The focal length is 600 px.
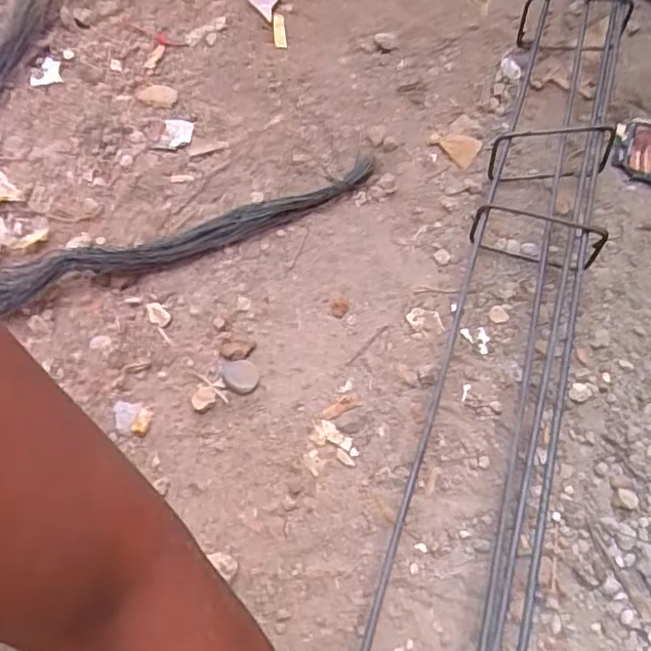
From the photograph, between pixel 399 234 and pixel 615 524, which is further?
pixel 399 234

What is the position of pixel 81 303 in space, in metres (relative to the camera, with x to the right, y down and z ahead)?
(-0.233, -0.021, 0.574)

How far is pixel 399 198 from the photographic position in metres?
0.64

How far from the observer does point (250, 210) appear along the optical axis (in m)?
0.60

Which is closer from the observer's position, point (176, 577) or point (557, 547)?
point (176, 577)

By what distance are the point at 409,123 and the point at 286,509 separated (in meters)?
0.43

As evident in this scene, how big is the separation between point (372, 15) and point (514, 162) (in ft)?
0.83

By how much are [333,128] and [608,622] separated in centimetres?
52.7

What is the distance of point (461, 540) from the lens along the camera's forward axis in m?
0.50

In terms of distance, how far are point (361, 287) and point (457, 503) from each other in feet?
0.71

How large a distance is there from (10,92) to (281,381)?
453 mm

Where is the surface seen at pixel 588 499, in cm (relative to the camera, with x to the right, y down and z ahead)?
(22.2, 14.7, 51.2)

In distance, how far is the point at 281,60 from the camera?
698 mm

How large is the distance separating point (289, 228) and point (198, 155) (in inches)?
5.29

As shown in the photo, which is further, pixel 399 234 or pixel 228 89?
pixel 228 89

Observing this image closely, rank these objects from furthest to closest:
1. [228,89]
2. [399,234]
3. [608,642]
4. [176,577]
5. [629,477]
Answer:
[228,89]
[399,234]
[629,477]
[608,642]
[176,577]

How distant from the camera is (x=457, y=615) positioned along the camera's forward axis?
18.67 inches

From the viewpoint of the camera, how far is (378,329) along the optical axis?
1.895ft

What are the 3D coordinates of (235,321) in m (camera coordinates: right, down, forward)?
(-0.086, -0.004, 0.574)

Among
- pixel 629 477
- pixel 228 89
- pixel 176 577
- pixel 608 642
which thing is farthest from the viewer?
pixel 228 89

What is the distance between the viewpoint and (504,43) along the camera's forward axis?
27.74 inches

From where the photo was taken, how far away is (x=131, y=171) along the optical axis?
63.4cm

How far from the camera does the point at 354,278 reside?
595 mm
